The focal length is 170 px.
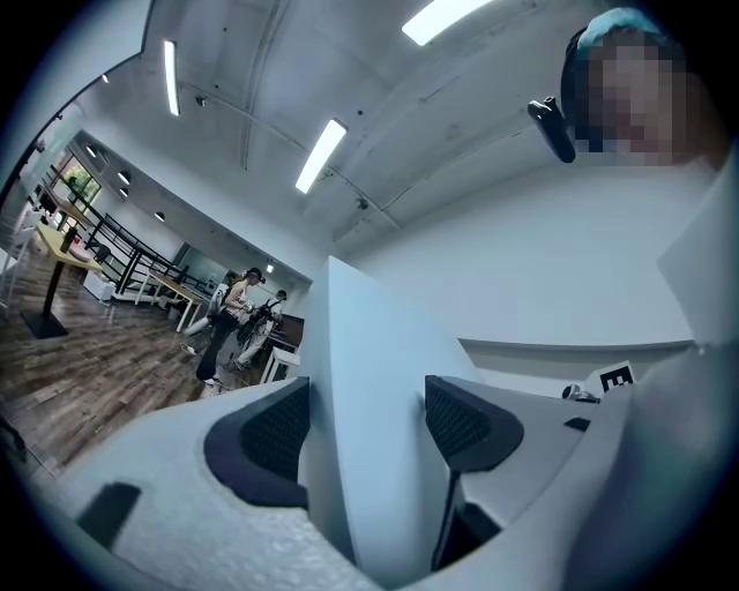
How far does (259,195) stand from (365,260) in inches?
97.01

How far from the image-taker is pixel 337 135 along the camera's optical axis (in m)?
1.310

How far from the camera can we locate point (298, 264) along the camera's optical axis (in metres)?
3.207

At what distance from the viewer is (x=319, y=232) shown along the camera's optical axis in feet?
11.552

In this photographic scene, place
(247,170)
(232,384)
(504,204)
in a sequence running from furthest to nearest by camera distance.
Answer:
(247,170) → (232,384) → (504,204)

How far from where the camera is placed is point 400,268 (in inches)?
80.41

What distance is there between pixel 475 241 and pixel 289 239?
10.134 ft

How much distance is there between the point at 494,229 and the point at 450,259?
467mm

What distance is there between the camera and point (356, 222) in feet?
9.526

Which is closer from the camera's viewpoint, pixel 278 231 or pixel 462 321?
pixel 462 321

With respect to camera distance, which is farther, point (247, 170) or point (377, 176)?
point (247, 170)

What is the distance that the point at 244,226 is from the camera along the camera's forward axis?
265.2 cm

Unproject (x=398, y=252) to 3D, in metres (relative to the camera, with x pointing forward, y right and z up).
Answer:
(2.233, 0.409, 0.528)

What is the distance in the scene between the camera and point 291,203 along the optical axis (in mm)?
3208

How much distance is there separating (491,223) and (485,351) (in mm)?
1092

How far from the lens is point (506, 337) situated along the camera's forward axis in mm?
854

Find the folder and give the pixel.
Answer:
[371,381]

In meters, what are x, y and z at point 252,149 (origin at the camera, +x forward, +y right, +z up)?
(2.219, -2.030, 2.524)
